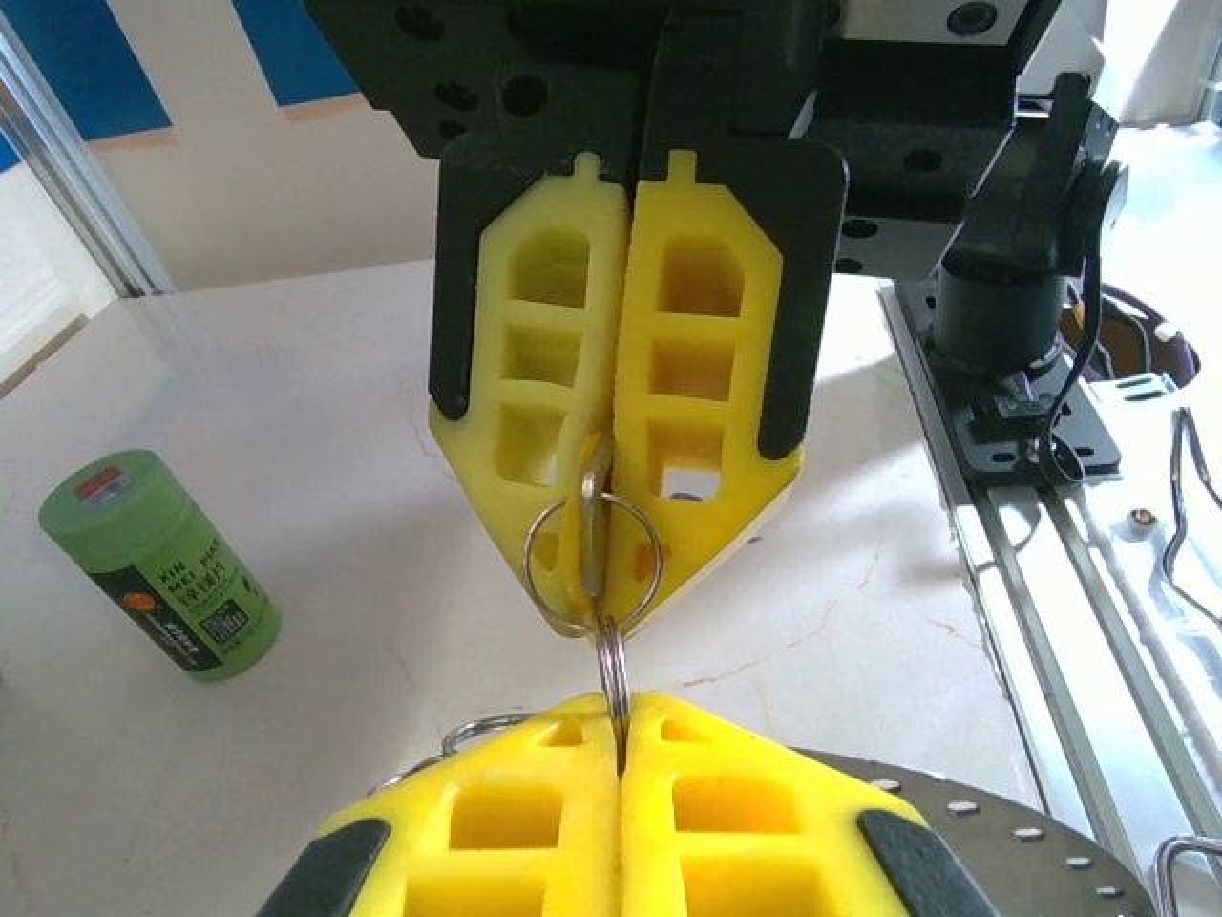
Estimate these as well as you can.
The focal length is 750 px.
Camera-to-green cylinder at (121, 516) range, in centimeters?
~29.5 centimeters.
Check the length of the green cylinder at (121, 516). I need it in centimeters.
~11.3 centimeters.
